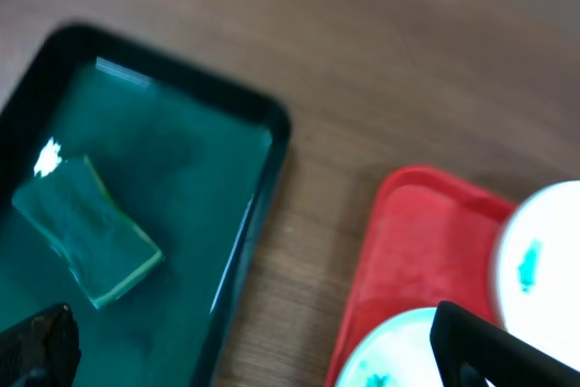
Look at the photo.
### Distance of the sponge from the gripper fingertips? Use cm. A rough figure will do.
16 cm

